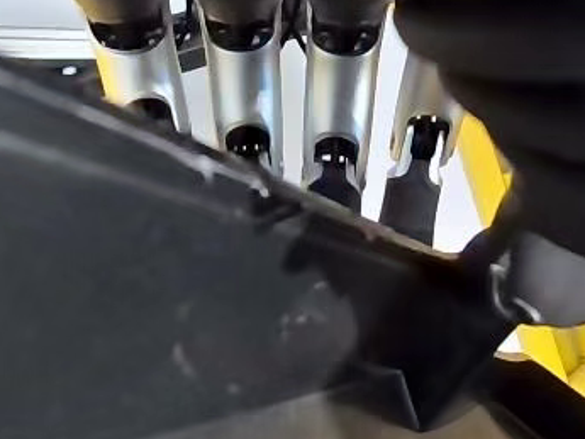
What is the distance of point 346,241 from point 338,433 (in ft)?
0.110

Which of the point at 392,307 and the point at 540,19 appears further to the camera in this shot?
the point at 392,307

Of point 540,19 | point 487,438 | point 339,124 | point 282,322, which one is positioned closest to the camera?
point 540,19

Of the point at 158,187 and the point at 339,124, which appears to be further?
the point at 339,124

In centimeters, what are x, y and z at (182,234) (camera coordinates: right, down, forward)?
(-1.4, 0.2, 6.8)

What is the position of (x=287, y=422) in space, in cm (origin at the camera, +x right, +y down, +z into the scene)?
(-0.1, 3.4, 8.7)

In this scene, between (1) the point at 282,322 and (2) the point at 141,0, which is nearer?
(1) the point at 282,322

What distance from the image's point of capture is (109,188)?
2.38 inches

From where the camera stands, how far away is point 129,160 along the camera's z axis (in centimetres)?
6.1

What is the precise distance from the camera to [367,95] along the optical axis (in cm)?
14.8

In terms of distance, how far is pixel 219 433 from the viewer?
0.257 ft

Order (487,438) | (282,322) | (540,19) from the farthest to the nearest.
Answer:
(487,438)
(282,322)
(540,19)

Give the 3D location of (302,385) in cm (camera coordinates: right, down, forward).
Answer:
(0.2, 2.9, 9.1)

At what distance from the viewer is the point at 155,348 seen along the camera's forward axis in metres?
0.069

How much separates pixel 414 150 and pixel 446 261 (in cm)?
5.3

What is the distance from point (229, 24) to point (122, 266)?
80 millimetres

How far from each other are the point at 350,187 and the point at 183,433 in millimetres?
90

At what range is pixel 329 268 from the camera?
87 mm

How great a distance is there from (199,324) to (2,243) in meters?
0.028

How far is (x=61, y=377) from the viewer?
6.1 cm

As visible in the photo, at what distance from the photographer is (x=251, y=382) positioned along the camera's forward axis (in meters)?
0.083

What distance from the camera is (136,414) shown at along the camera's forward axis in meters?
0.069

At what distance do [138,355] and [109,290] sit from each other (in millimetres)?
10
